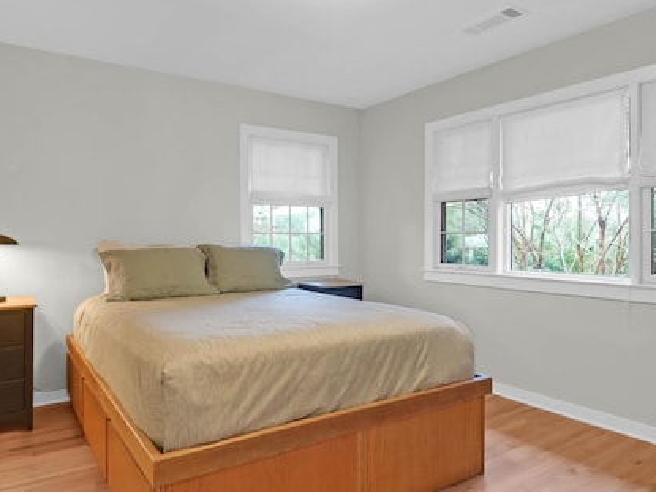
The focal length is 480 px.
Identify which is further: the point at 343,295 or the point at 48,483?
the point at 343,295

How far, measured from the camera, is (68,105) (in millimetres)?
3403

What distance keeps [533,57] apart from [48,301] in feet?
12.6

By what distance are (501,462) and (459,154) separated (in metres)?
2.42

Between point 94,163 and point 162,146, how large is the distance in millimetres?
544

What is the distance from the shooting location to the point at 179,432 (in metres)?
1.57

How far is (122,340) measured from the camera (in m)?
2.03

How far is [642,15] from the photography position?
2.96 metres

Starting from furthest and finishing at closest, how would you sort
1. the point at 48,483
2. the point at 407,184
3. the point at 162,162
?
the point at 407,184 > the point at 162,162 > the point at 48,483

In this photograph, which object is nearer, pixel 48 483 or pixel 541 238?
pixel 48 483

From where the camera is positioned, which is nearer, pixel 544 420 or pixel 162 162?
pixel 544 420

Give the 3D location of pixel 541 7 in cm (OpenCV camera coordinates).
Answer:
(122, -137, 286)

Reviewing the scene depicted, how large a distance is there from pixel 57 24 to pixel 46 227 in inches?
52.8

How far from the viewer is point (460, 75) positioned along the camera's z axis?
13.1 ft

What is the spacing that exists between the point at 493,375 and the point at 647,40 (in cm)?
242

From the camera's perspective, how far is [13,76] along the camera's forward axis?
3204 mm

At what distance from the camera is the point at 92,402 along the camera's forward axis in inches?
97.5

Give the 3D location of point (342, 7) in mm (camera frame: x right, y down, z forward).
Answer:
(76, -1373, 2792)

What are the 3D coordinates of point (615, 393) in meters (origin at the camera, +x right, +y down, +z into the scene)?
(1.76, 0.90, 3.08)

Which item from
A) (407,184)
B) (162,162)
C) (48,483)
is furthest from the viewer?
(407,184)

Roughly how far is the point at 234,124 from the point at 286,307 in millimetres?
2168

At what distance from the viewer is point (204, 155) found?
4018 mm

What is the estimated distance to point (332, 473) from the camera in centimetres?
192
